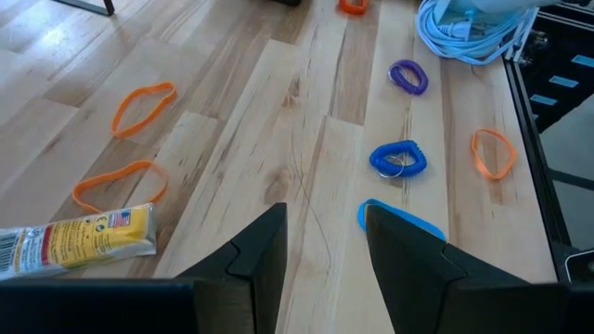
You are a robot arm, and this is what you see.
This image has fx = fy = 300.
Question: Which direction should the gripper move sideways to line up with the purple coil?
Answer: right

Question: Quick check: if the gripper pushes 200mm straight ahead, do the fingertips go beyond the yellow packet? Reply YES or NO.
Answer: YES.

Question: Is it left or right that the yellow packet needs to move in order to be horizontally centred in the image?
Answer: right

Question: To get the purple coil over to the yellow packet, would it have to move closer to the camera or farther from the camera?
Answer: closer

